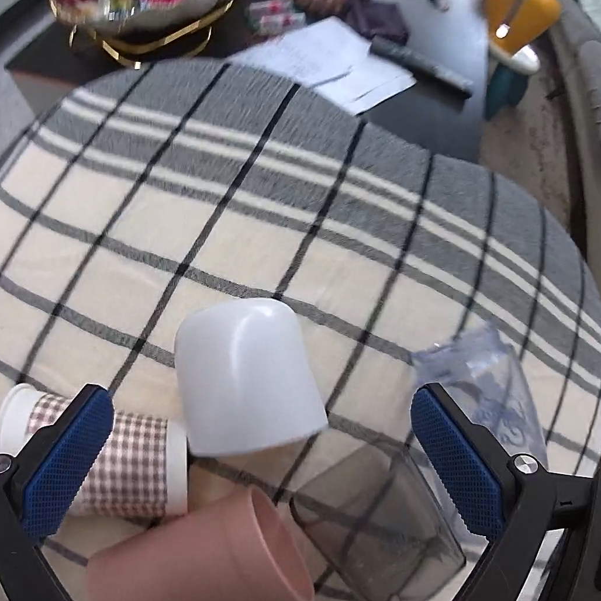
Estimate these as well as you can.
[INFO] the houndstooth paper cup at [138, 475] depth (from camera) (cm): 13.7
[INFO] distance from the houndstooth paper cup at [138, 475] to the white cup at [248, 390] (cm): 6.5
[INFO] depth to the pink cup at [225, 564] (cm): 11.6
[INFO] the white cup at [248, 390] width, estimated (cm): 5.9
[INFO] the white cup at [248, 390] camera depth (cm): 14.2
